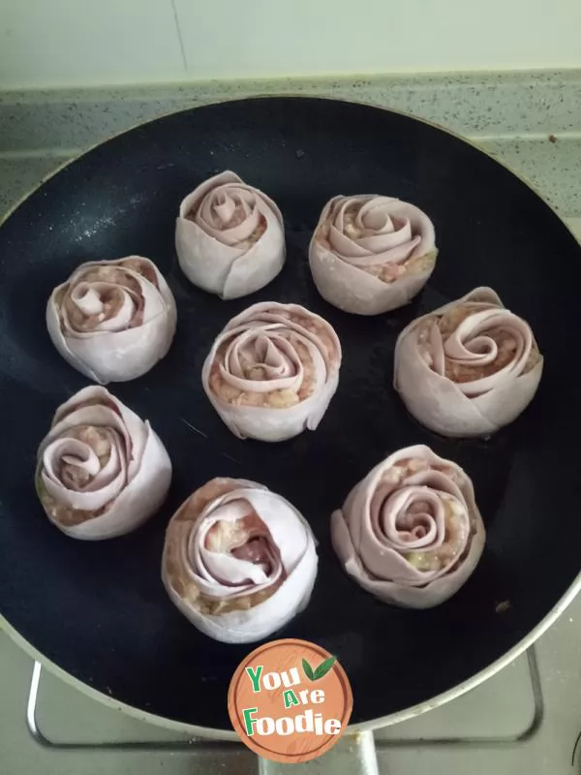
**Question:** How broad is the rose-shaped dumpling @ (237,560)?
**Answer:** 6 centimetres

